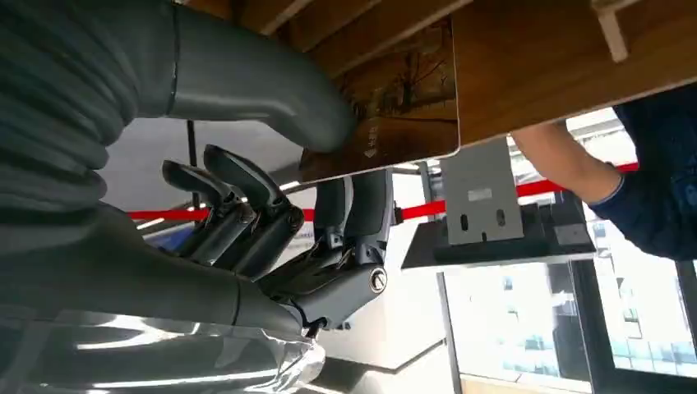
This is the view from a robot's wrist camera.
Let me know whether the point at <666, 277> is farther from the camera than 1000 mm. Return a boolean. True
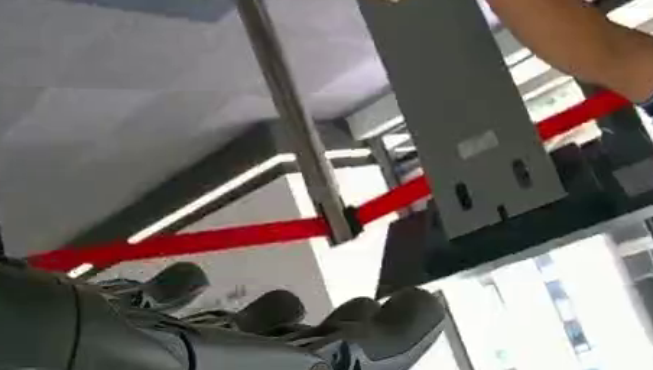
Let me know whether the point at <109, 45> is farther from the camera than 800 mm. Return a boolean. True
